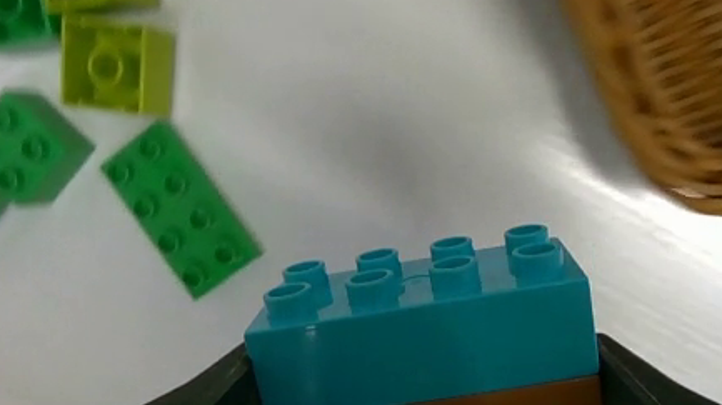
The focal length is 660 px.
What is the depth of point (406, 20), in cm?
23.5
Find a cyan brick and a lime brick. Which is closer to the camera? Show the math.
Cyan brick: pixel (462, 320), depth ≈ 11.8 cm
Lime brick: pixel (119, 65), depth ≈ 23.0 cm
Comparison: 11.8 < 23.0
Closer: cyan brick
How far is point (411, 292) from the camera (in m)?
0.124
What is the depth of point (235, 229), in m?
0.247
